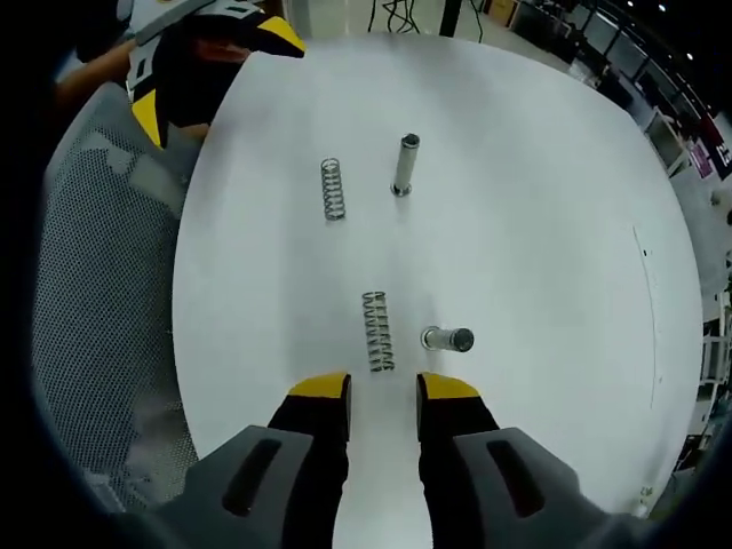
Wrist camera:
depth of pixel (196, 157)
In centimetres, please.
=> Approximately 20.2 cm.
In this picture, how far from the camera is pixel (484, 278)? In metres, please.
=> Estimated at 0.168 m.
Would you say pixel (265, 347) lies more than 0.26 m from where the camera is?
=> No
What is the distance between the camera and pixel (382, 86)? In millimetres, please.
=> Roughly 227 mm from the viewpoint.
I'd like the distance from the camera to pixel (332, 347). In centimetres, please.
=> Around 15.2 cm.
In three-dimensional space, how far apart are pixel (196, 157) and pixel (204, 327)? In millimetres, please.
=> Somewhere around 198 mm.
